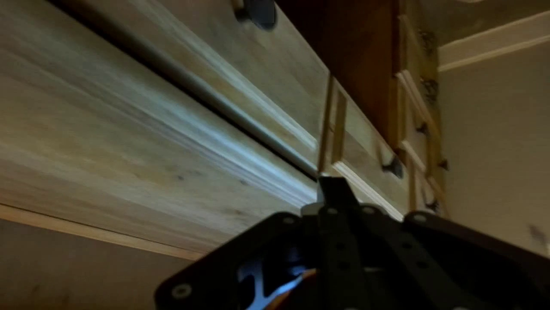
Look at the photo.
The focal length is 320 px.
| the narrower drawer located at x=369, y=159 distance from lens | 36.3 centimetres |
| camera range to the surface at x=405, y=21 | 64.2 centimetres |
| the surface at x=306, y=187 range from camera | 26.6 centimetres |
| farther item, the surface at x=502, y=181 vs the surface at x=429, y=172 | the surface at x=502, y=181 |
| depth reading for the surface at x=318, y=20 | 78.3 centimetres |
| depth reading for the surface at x=535, y=31 | 87.5 centimetres |
